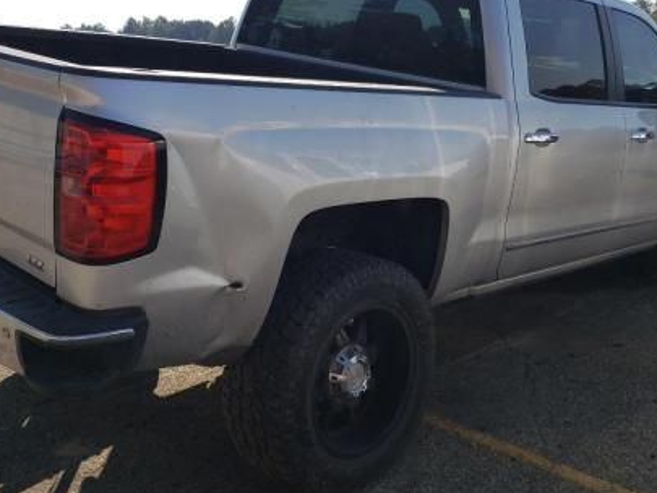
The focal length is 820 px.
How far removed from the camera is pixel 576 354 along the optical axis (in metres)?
4.55

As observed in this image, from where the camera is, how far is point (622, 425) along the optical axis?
3665 mm

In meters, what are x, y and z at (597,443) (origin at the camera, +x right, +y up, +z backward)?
(1.13, -0.83, -3.49)

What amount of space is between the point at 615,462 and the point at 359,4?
2.41 m

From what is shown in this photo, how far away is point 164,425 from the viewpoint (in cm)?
351

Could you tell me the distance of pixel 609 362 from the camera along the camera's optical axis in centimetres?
443

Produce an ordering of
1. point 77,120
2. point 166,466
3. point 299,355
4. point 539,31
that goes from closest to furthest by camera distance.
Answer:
point 77,120 → point 299,355 → point 166,466 → point 539,31

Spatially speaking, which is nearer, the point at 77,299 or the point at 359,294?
the point at 77,299

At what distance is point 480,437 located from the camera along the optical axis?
11.5 ft

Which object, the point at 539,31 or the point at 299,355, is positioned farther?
the point at 539,31

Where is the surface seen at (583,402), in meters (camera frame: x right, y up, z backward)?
(1.19, -0.73, -3.90)

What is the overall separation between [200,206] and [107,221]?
0.27 meters

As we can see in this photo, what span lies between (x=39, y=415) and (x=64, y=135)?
1.79m

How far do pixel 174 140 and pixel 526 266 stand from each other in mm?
2261

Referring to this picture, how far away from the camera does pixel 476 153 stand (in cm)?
334

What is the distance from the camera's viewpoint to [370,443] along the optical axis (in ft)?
10.0

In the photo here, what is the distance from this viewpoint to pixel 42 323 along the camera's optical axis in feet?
7.21

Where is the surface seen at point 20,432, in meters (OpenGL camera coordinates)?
(-1.27, -0.77, -3.39)

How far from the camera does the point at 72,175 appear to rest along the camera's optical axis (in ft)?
7.12

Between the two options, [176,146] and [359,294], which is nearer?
[176,146]

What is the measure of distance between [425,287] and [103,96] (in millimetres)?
1757

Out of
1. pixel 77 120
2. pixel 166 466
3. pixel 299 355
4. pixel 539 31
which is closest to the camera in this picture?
pixel 77 120

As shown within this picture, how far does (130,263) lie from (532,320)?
344 centimetres
